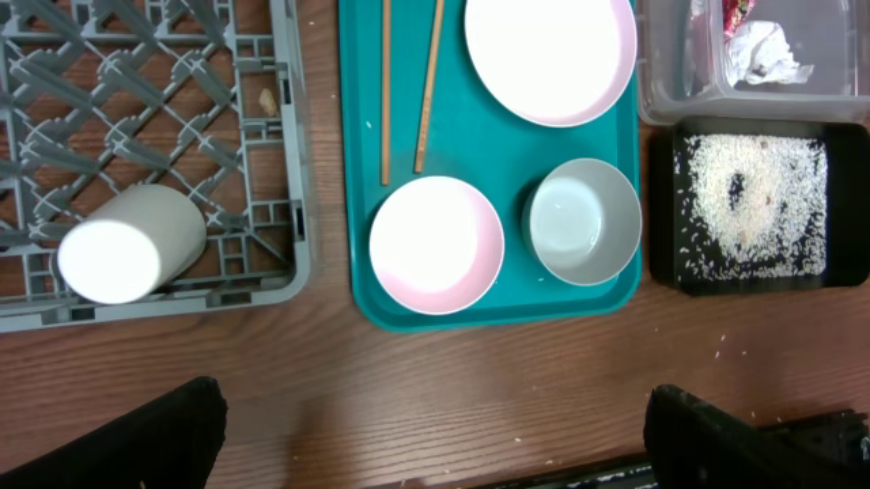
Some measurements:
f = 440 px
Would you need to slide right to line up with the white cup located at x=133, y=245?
no
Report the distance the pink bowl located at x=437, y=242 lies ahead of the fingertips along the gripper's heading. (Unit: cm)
approximately 30.1 cm
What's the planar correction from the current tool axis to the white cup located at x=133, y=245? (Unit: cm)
left 18.7 cm, down 4.7 cm
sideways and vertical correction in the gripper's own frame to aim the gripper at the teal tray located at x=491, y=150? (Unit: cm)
right 5.4 cm, down 3.6 cm
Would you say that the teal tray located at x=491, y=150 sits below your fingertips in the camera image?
no
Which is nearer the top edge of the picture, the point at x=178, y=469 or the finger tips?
the finger tips
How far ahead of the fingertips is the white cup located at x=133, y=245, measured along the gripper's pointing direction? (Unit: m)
approximately 0.172 m
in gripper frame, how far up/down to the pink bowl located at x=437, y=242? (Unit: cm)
down 10.7 cm
